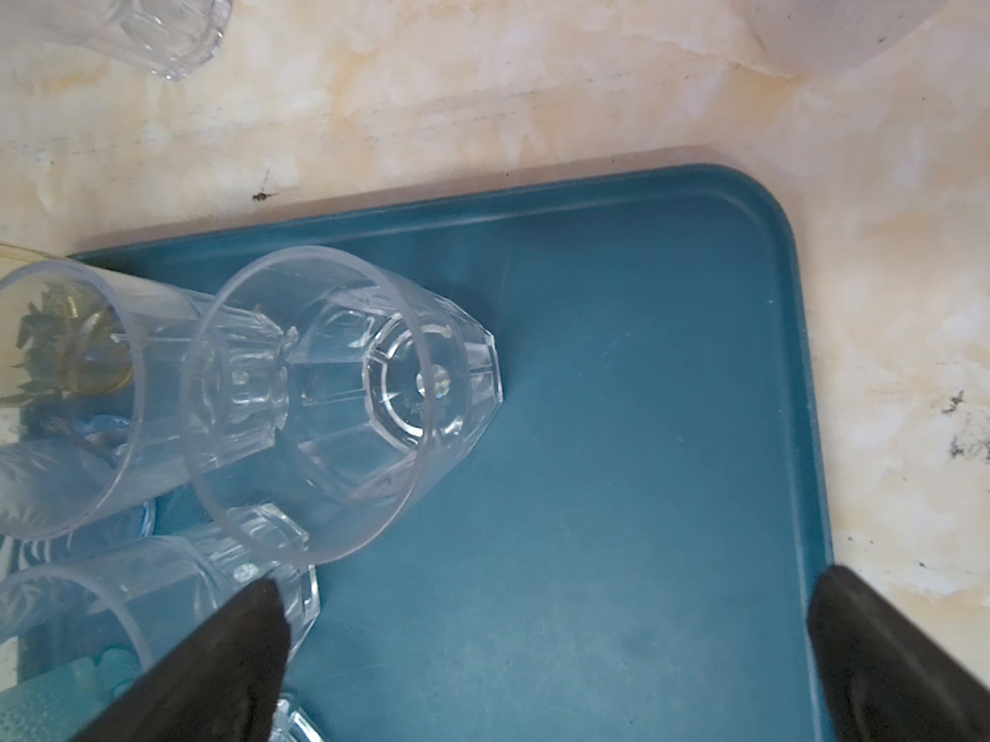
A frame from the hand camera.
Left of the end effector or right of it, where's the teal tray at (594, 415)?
Right.
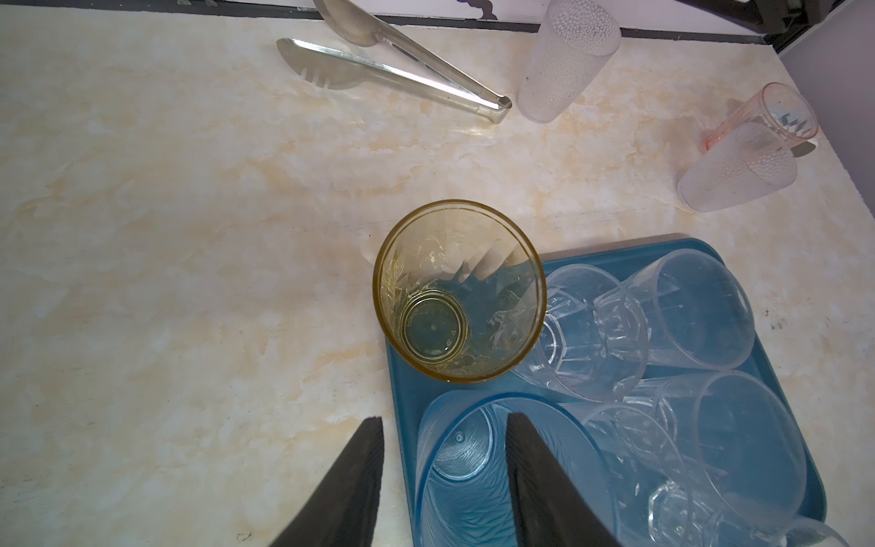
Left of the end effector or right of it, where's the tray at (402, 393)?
Left.
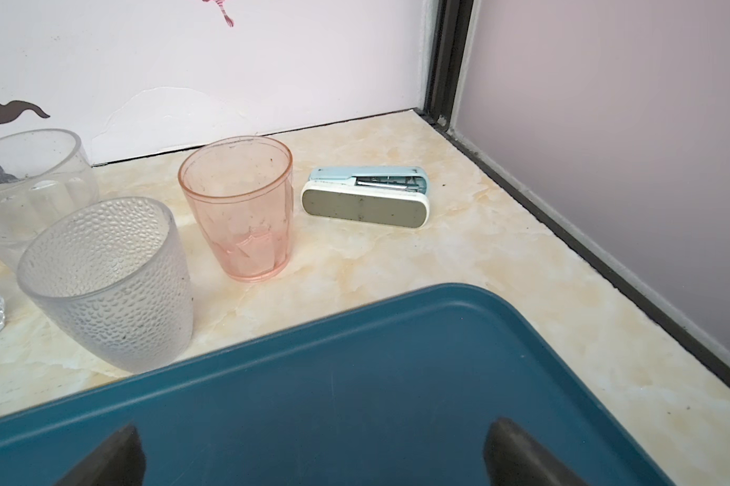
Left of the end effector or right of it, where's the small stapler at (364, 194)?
Right.
